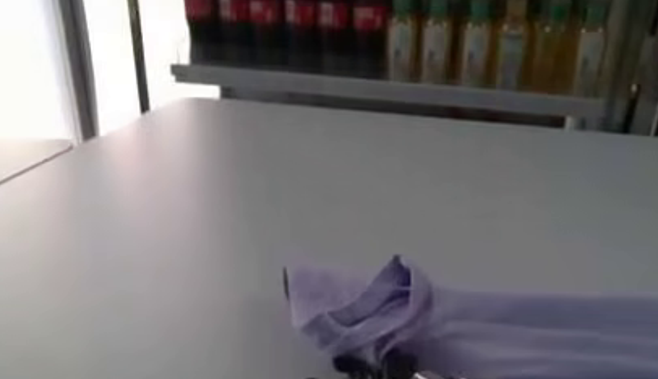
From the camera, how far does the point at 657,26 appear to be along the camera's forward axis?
0.893 meters

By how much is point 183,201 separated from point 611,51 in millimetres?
929

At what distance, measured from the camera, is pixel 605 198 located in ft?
1.353

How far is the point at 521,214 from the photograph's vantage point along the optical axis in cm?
38.0

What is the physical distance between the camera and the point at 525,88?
1.077m

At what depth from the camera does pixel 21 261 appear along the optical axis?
0.987 ft

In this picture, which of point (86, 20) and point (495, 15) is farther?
point (86, 20)

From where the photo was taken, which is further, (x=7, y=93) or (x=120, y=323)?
(x=7, y=93)

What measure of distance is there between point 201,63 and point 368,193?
0.873m

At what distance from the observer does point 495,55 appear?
1066 millimetres

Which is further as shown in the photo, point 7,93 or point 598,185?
point 7,93

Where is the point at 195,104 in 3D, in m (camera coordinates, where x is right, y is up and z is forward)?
(-0.149, 0.094, 0.614)

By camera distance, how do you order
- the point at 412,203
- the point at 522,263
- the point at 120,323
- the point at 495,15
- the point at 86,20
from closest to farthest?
the point at 120,323 → the point at 522,263 → the point at 412,203 → the point at 495,15 → the point at 86,20

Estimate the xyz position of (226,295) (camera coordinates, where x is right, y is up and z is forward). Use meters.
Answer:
(-0.054, -0.056, 0.278)

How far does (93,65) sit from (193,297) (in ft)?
6.202

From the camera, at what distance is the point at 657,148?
0.528 metres

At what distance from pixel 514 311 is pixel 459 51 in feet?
2.969

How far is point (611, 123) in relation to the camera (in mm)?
1013

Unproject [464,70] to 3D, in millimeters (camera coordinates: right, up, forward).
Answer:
(270, 234, 1080)

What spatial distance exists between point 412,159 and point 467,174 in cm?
5.2

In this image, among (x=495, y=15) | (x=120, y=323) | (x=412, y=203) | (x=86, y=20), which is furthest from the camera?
(x=86, y=20)

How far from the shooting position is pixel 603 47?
40.12 inches

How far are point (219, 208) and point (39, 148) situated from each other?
0.652 feet
